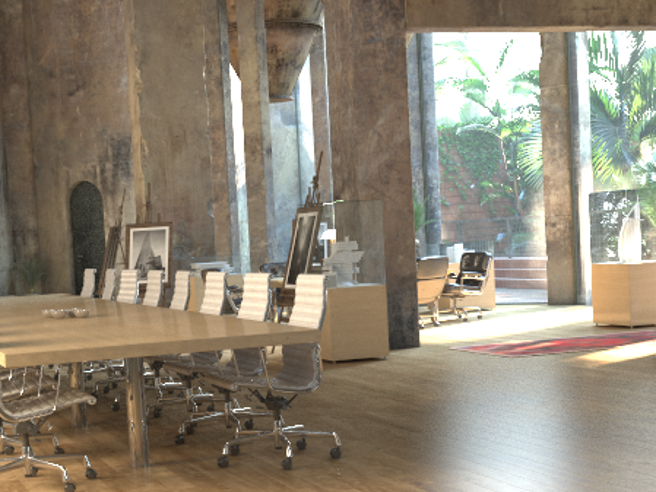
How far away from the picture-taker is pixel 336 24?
538 inches

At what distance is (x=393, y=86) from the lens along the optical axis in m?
13.5

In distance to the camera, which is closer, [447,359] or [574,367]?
[574,367]

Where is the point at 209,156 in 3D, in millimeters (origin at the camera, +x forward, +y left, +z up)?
(19977, 1842, 1376)

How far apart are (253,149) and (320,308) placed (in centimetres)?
1256

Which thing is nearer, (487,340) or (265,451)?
(265,451)

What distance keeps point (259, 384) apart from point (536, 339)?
7.45 m

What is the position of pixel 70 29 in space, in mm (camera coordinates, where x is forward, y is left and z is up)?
(26348, 5279, 4427)

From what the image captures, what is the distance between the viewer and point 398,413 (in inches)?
343

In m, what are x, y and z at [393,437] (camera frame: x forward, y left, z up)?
(7.72, -0.39, -1.15)

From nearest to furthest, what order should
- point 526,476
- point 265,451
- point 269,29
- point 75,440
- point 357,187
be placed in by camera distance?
point 526,476 < point 265,451 < point 75,440 < point 357,187 < point 269,29

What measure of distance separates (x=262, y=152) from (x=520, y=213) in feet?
69.1

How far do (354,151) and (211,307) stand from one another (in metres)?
4.83

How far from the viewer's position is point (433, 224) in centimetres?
3317

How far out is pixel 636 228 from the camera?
1417 inches

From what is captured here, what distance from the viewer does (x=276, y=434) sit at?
7101 millimetres

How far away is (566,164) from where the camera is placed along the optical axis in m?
19.1

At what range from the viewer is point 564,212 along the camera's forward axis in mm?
19141

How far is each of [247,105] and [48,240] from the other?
9087 mm

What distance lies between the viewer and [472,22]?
13826 mm

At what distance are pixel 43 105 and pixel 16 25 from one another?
188 cm

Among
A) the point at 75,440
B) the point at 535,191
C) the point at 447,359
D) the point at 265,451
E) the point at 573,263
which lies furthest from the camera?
the point at 535,191

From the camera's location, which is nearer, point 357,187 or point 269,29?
point 357,187
